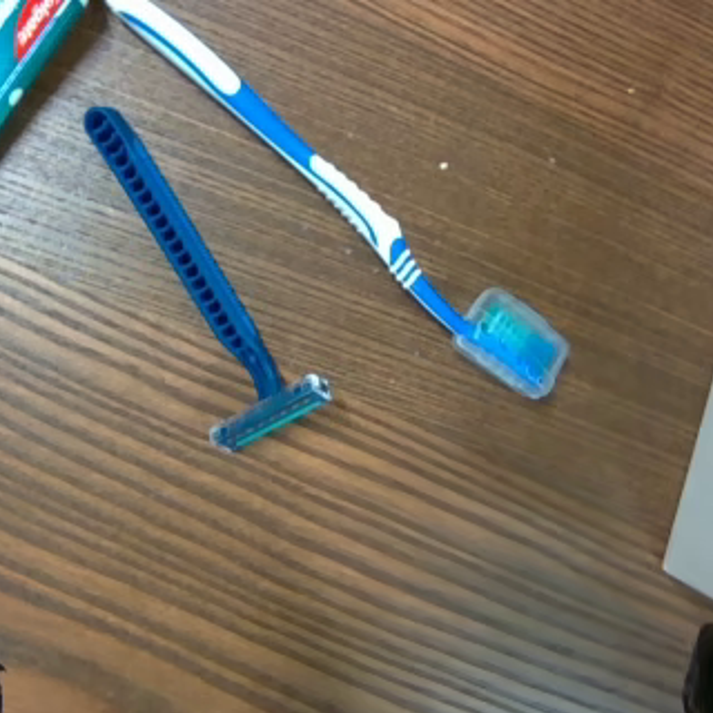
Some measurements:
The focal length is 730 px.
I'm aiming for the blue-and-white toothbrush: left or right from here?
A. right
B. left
A
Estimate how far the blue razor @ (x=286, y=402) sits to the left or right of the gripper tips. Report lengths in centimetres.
1.8 cm left
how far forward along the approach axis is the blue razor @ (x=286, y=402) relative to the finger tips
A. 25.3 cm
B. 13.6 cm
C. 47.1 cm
B
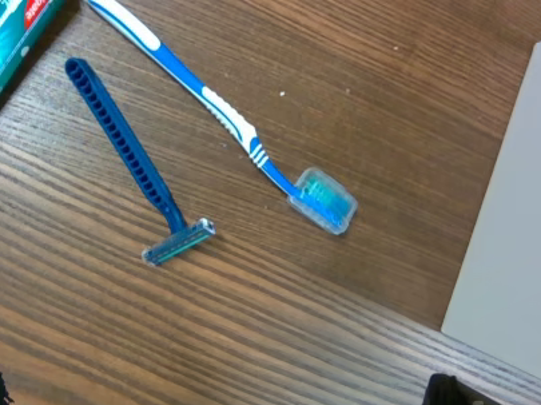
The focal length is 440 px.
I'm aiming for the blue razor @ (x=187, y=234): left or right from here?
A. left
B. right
A
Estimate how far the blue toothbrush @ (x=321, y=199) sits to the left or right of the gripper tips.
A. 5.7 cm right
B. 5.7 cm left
A
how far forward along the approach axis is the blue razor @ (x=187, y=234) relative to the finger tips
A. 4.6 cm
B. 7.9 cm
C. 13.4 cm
C
